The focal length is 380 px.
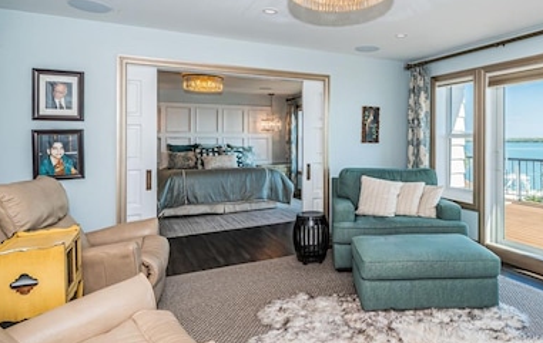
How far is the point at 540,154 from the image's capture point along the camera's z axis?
12.3 ft

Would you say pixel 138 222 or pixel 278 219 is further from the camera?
pixel 278 219

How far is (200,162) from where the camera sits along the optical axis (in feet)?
26.8

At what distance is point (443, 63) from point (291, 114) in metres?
4.85

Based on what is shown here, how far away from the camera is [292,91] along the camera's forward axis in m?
8.62

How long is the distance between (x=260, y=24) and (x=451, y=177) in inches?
124

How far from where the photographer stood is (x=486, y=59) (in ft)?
13.0

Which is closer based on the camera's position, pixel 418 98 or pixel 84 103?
pixel 84 103

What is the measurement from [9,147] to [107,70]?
1.09 meters

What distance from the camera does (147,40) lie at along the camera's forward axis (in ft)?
13.5

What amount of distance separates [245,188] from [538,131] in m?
4.68

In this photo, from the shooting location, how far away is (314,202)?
16.1ft

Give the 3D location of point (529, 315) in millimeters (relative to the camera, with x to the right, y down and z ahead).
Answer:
(1916, 1070, 2577)

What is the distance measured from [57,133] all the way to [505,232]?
15.8ft

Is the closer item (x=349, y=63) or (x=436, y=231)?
(x=436, y=231)

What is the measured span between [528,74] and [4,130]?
503 cm

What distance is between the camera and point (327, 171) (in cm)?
489

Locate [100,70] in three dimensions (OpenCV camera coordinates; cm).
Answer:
(-164, -101, 402)

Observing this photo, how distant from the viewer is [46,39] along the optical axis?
386 centimetres

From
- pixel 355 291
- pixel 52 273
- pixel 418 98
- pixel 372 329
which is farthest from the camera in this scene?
pixel 418 98

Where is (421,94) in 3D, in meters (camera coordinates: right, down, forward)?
(2.04, -1.04, 4.84)

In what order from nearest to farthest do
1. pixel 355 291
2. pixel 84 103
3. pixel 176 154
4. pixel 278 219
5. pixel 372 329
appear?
1. pixel 372 329
2. pixel 355 291
3. pixel 84 103
4. pixel 278 219
5. pixel 176 154

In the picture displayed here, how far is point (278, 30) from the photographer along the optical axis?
393 centimetres
